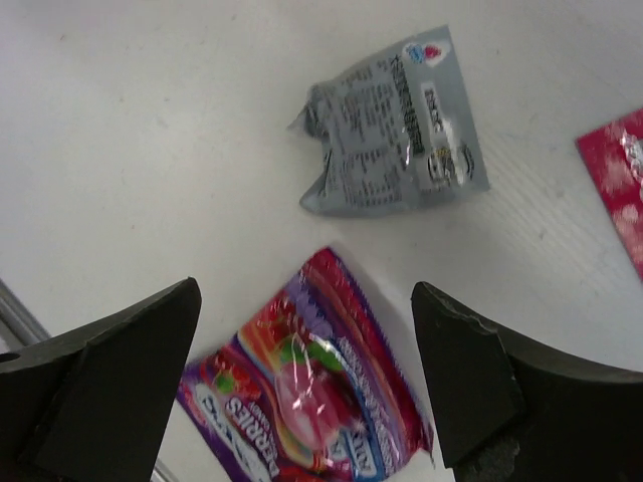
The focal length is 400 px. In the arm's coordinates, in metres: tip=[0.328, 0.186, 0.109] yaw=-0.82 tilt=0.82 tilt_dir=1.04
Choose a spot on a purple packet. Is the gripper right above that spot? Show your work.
Purple packet: at (301, 401)
Going straight down, the gripper lands at: (357, 259)
Error right in the picture ≈ -0.023 m
Error up in the picture ≈ -0.079 m
Picture right, in the arm's axes = (cos(yaw), sin(yaw)) = (cos(-0.82), sin(-0.82)) = (0.682, -0.731)
Picture up, in the arm's axes = (-sin(yaw), cos(yaw)) = (0.731, 0.682)
Move = error right * picture right + error up * picture up = -0.023 * (0.682, -0.731) + (-0.079) * (0.731, 0.682) = (-0.073, -0.037) m
Goal = tip + move = (0.328, 0.186) + (-0.073, -0.037) = (0.255, 0.149) m
Length of the move = sqrt((-0.073)^2 + (-0.037)^2) = 0.082 m
Lined up (within 0.02 m)? 0.082 >= 0.02, so no
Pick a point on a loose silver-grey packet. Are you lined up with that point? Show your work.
Loose silver-grey packet: at (396, 126)
Going straight down, the gripper lands at: (357, 259)
Error right in the picture ≈ 0.022 m
Error up in the picture ≈ 0.076 m
Picture right, in the arm's axes = (cos(yaw), sin(yaw)) = (cos(-0.82), sin(-0.82)) = (0.682, -0.731)
Picture up, in the arm's axes = (-sin(yaw), cos(yaw)) = (0.731, 0.682)
Move = error right * picture right + error up * picture up = 0.022 * (0.682, -0.731) + 0.076 * (0.731, 0.682) = (0.071, 0.036) m
Goal = tip + move = (0.328, 0.186) + (0.071, 0.036) = (0.399, 0.222) m
Length of the move = sqrt(0.071^2 + 0.036^2) = 0.080 m
Lined up (within 0.02 m)? 0.080 >= 0.02, so no
